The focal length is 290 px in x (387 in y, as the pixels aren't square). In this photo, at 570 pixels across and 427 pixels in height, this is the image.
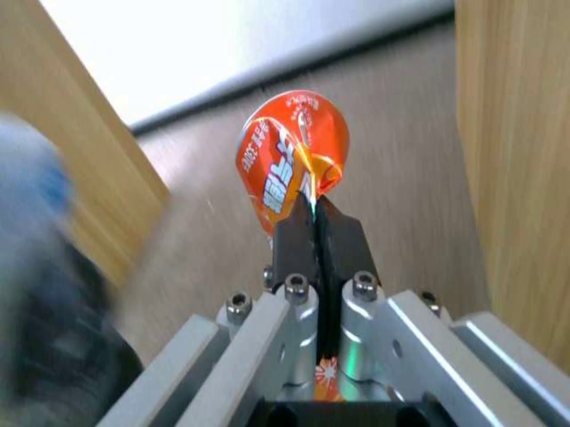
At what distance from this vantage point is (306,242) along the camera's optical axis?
114mm

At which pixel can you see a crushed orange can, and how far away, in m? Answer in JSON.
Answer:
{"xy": [291, 153], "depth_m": 0.156}

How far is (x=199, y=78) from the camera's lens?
0.866 m

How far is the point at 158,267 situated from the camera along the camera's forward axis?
1.916 ft

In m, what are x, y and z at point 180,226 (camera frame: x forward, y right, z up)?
(0.626, -0.226, -0.022)

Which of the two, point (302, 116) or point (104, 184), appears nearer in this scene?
point (302, 116)

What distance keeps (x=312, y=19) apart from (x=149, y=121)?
0.623 m

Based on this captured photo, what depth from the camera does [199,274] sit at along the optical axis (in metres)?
0.525

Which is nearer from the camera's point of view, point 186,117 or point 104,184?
point 104,184

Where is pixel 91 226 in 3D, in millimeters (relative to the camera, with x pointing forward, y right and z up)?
(593, -400, -21)

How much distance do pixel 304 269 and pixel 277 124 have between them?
8.0 centimetres

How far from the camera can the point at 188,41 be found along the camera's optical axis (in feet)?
2.619

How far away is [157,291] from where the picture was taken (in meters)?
0.549

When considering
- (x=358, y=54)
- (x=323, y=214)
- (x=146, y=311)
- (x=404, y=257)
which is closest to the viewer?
(x=323, y=214)

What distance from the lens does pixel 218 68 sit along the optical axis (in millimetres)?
828

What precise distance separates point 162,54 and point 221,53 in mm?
187

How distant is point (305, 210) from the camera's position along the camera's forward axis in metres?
0.135

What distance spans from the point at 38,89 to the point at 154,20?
1.154ft
